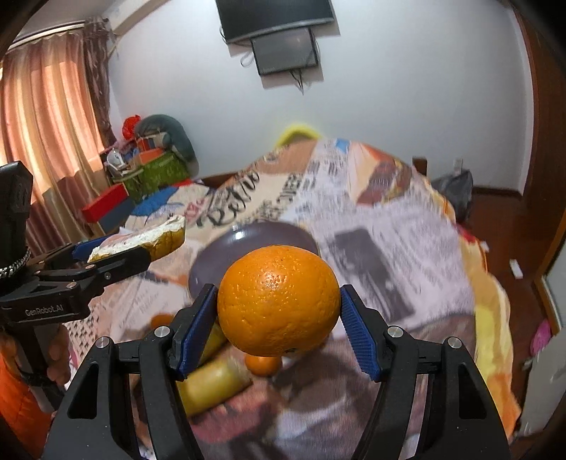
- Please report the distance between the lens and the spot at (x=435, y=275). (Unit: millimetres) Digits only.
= 241
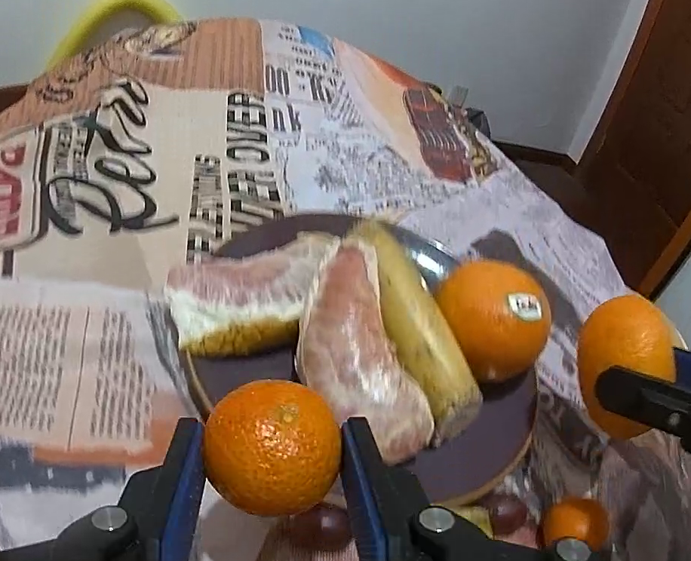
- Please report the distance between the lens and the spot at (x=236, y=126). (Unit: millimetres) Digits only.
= 442
